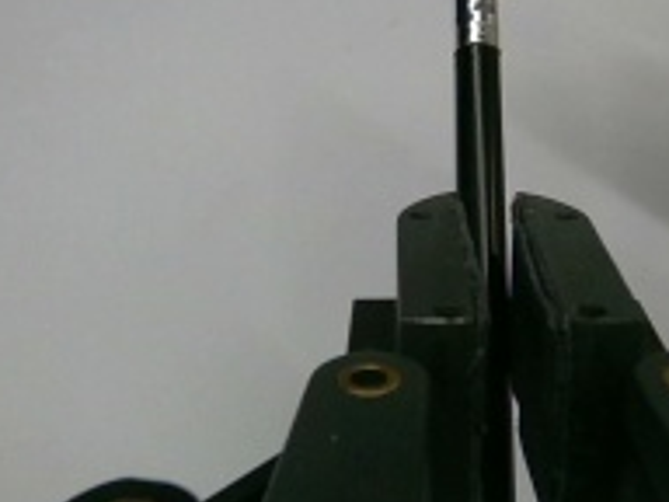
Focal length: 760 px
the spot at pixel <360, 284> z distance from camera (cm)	18.2
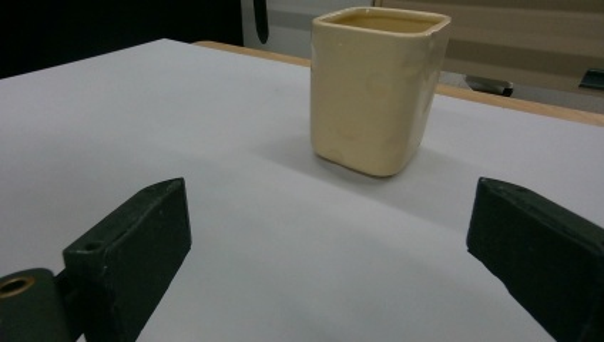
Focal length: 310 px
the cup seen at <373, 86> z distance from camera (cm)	19.9
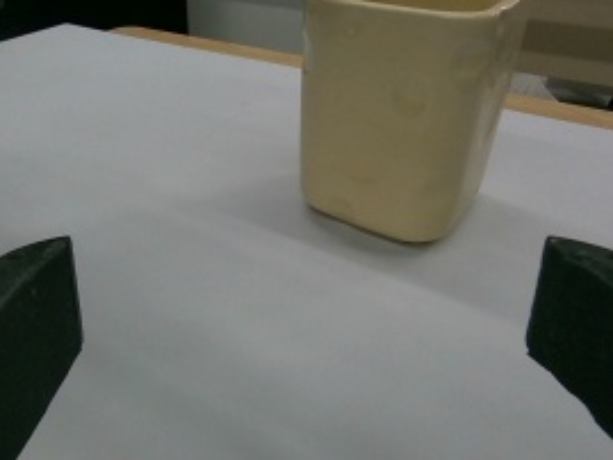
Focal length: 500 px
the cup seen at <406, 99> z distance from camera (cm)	20.1
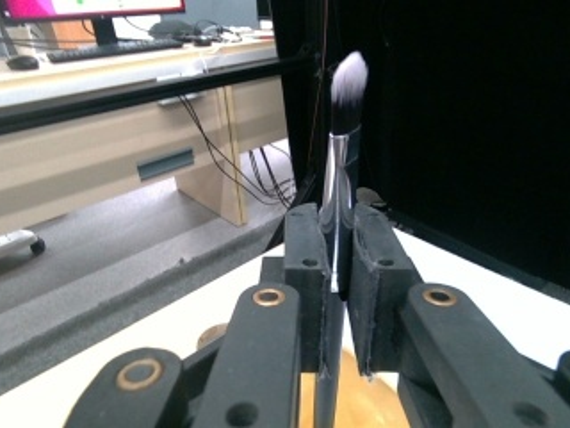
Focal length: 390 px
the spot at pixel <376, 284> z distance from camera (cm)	7.6
